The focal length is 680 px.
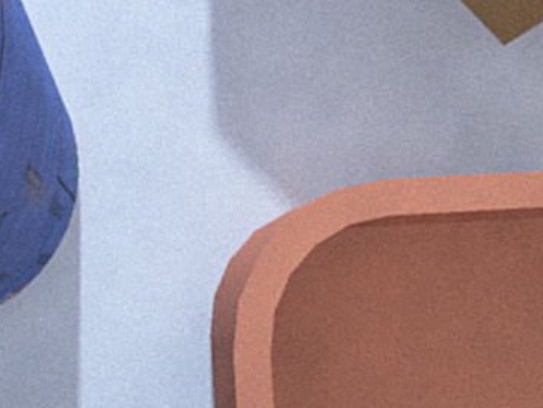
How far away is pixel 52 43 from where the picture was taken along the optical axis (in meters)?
0.165

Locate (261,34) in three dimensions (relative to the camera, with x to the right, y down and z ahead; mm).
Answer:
(-3, -42, 176)

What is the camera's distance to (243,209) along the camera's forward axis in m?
0.170

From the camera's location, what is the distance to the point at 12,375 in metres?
0.155

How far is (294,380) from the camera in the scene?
0.541 ft

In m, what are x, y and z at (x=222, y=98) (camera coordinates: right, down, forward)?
(-0.013, -0.026, 0.172)

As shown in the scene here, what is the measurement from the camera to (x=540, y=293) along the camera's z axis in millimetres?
180

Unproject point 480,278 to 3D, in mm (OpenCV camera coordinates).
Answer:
(52, 19, 177)

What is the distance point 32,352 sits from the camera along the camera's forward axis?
6.15 inches

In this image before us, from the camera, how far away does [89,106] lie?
0.165m

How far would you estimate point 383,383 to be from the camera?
6.67 inches

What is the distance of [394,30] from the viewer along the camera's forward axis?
0.183 metres
